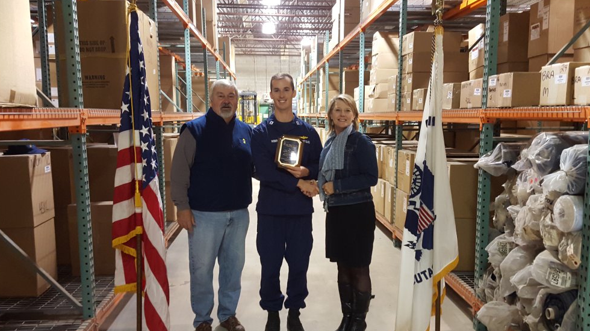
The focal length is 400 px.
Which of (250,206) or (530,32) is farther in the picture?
(250,206)

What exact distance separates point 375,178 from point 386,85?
335 cm

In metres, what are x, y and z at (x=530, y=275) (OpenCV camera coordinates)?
(1.44, 0.68, 2.46)

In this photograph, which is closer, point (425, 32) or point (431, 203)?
point (431, 203)

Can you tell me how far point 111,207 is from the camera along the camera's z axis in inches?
138

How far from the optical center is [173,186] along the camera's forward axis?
2.83m

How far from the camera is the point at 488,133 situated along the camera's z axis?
9.94 ft

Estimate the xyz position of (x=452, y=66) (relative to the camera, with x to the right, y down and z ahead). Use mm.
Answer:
(1744, -1100, 4447)

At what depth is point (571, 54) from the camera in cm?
297

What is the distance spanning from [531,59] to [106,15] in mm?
3352

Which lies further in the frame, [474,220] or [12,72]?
[474,220]

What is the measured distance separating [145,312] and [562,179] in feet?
8.26

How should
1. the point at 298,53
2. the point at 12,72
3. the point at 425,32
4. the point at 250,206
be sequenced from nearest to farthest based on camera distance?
the point at 12,72
the point at 425,32
the point at 250,206
the point at 298,53

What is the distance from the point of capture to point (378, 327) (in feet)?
10.4

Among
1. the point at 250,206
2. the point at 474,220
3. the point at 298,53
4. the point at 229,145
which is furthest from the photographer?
the point at 298,53

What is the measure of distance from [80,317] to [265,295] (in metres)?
1.24

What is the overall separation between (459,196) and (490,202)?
263 millimetres

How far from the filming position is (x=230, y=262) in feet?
10.0

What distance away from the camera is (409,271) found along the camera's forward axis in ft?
7.63

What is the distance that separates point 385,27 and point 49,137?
16.1 ft

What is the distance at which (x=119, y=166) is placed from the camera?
2395mm

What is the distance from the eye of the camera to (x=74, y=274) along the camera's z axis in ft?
11.3

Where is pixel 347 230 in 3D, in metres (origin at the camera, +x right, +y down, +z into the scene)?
(0.36, 0.45, 2.75)
